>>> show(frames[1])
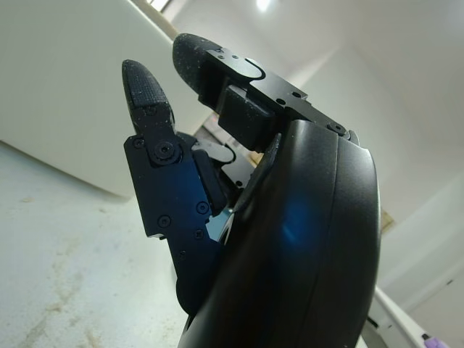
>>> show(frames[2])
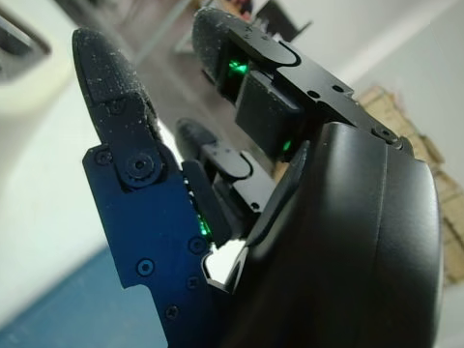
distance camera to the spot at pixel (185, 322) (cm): 6.5
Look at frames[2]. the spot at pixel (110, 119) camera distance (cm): 7.7
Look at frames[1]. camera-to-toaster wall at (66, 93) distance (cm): 18.5
